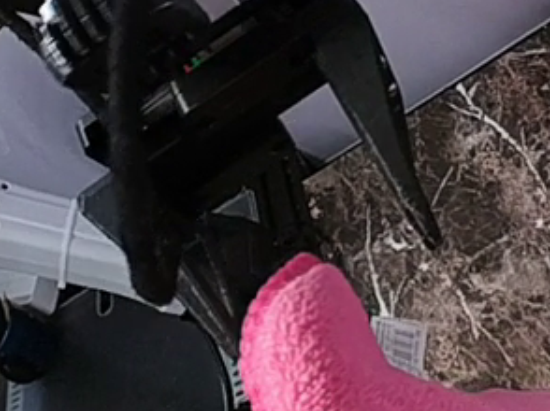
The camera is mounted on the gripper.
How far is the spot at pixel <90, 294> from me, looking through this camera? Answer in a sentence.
The spot at pixel <90, 294> has a depth from the camera of 80.0 cm.
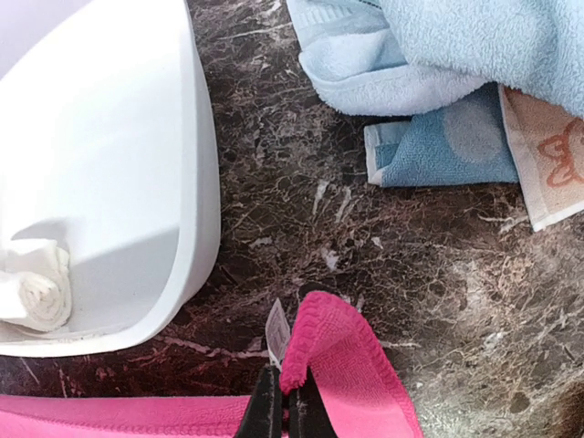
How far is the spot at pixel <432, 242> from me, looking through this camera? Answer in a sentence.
The spot at pixel <432, 242> has a depth from the camera of 17.8 cm.
